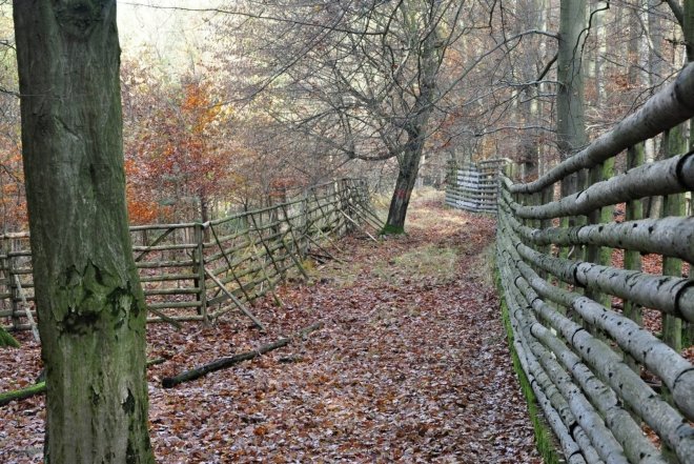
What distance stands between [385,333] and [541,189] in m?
4.51

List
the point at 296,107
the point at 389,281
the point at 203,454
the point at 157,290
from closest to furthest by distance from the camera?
the point at 203,454 < the point at 157,290 < the point at 389,281 < the point at 296,107

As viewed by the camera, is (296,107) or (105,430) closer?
(105,430)

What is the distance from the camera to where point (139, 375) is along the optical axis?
4.05 m

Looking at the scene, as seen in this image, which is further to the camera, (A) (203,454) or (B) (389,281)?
(B) (389,281)

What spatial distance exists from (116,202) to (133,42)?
32.8 m

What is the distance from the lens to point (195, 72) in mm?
26625

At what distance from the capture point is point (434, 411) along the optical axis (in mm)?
6320

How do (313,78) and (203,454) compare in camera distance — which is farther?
(313,78)

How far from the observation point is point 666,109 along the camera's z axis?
229cm

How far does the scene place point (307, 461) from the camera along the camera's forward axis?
219 inches

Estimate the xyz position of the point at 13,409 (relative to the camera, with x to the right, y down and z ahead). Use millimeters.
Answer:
(-3472, 1848, 6789)

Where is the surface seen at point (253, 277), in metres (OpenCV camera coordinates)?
(-1.79, 0.87, 12.54)

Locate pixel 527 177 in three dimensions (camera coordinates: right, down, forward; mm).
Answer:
(5469, -1658, 19797)

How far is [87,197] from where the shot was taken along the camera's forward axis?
12.5 feet

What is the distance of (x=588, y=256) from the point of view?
12.3 feet

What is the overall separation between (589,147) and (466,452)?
280cm

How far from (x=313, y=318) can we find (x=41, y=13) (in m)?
8.17

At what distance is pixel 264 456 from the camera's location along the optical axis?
5742 millimetres

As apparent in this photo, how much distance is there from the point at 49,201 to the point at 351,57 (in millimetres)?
14902

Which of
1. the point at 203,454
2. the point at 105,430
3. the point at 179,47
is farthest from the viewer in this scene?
the point at 179,47

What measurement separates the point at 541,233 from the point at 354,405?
109 inches

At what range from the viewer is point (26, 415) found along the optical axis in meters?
6.68
